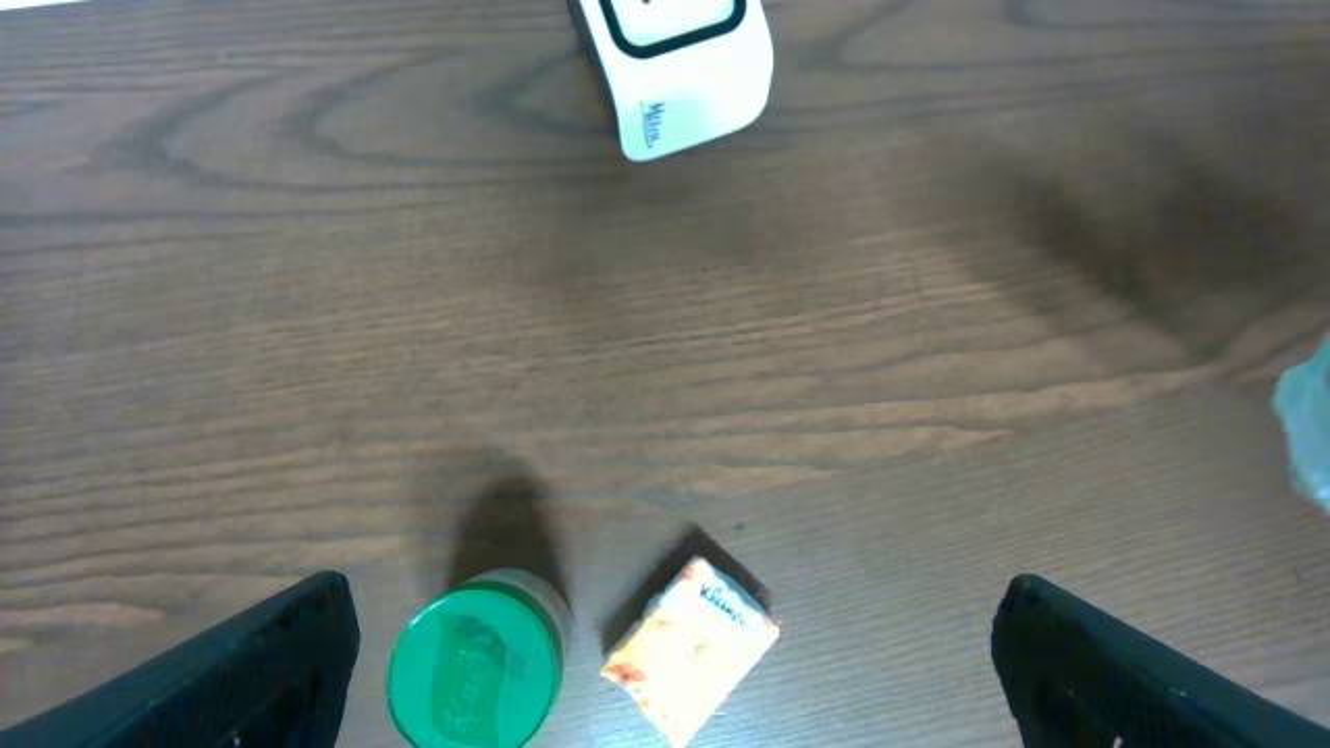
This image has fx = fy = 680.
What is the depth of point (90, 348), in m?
0.350
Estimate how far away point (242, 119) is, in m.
0.379
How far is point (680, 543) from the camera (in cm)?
35.3
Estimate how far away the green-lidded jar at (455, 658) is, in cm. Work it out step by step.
Physical span ≈ 6.5 cm
Endpoints: (391, 658), (564, 658)
Apparent span = 564 - 391 = 173 px
Depth = focal length × physical span / apparent span = 680 × 6.5 / 173 = 25.5 cm
